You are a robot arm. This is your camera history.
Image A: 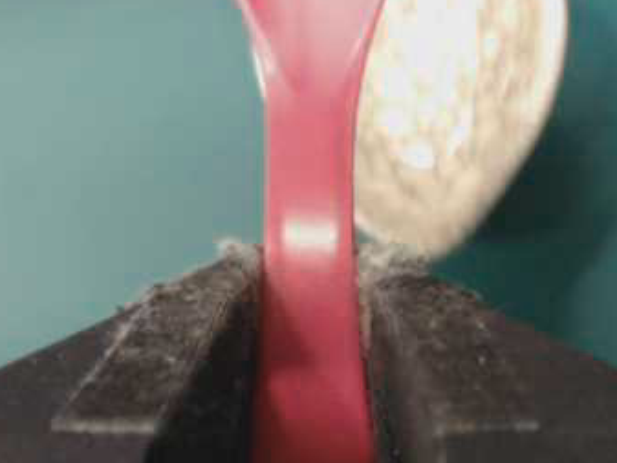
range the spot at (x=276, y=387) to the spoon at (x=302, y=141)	3.3 cm
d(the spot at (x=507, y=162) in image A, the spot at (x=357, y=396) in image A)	8.5 cm
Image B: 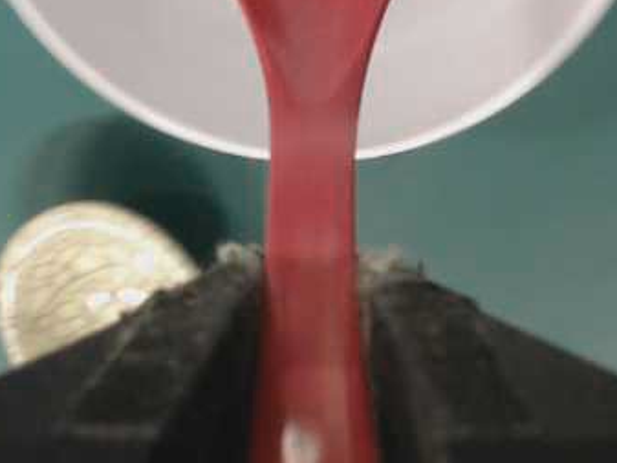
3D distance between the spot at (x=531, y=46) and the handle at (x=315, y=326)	11.9 cm
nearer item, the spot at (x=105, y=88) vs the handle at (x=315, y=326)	The handle at (x=315, y=326)
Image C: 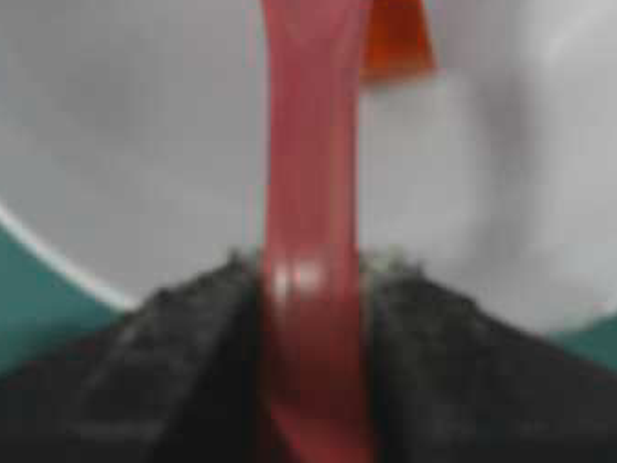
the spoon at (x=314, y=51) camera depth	16.1 cm
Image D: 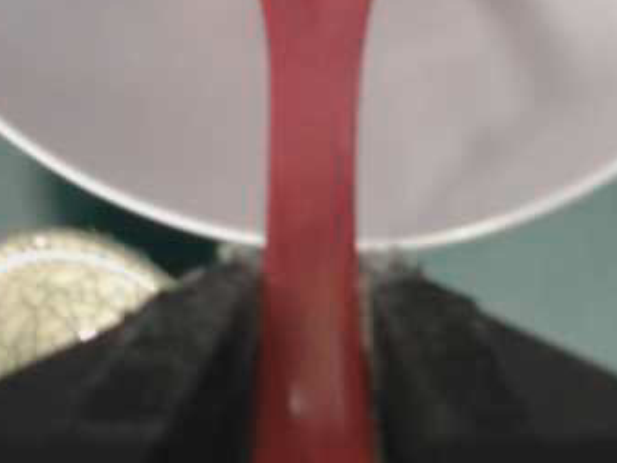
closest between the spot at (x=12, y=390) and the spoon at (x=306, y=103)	The spot at (x=12, y=390)
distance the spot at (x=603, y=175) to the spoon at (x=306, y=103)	5.0 cm
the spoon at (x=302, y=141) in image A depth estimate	16.1 cm
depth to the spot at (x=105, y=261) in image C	17.8 cm
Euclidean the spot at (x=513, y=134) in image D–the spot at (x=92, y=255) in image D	10.5 cm
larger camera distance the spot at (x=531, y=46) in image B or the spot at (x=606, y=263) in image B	The spot at (x=606, y=263) in image B
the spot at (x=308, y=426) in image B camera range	15.0 cm
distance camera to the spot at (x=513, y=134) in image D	19.4 cm
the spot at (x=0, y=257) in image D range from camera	26.3 cm
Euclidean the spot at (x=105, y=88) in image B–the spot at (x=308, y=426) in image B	13.6 cm
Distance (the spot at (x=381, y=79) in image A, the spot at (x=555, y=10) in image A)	4.2 cm
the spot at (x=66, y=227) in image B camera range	32.7 cm
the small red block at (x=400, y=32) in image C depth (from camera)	20.1 cm
